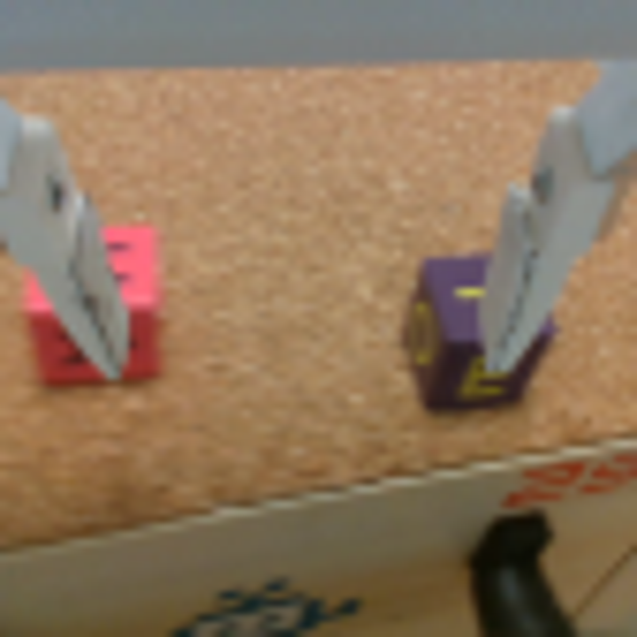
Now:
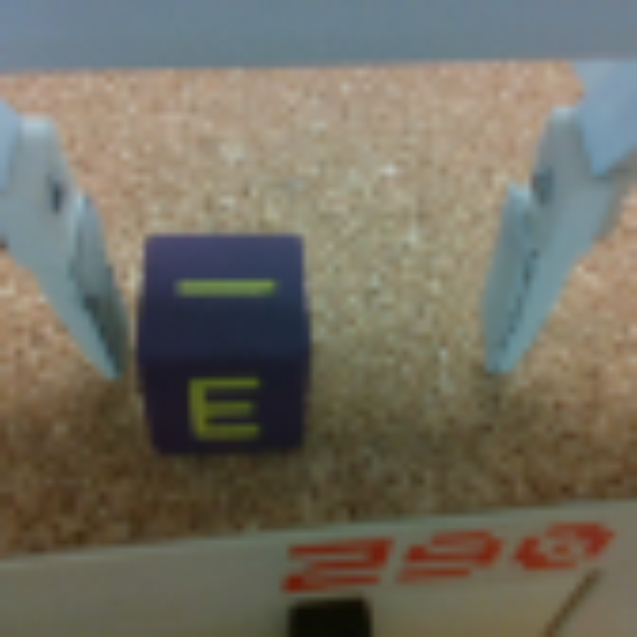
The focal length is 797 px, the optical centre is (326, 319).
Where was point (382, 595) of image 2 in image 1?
[559, 507]
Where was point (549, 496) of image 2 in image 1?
out of view
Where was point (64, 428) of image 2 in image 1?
[358, 400]
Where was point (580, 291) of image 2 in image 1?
out of view
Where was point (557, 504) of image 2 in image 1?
out of view
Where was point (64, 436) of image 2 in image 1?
[360, 405]
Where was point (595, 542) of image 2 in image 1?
out of view
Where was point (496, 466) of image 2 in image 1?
out of view
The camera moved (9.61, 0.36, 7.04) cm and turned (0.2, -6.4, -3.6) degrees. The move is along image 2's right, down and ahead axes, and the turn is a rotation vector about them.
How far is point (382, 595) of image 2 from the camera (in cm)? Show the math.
In image 1: (559, 507)
Lens distortion: small
Without the rotation = (559, 507) rotated by (-0.2, 6.4, 3.6) degrees = (646, 535)
Shift in x = 646 - 382 = 264 px
Pixels from centre = 646 - 326 = 320 px
Depth = (focal length × move right - pixels from centre × move ahead) / shift = (797 × 9.61 - 320 × 7.04) / 264 = (7659.17 - 2252.8) / 264 = 5406.37 / 264 = 20.5 cm
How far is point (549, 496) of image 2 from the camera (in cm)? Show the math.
In image 1: out of view, so can't triangulate
Depth ≈ 17.9 cm
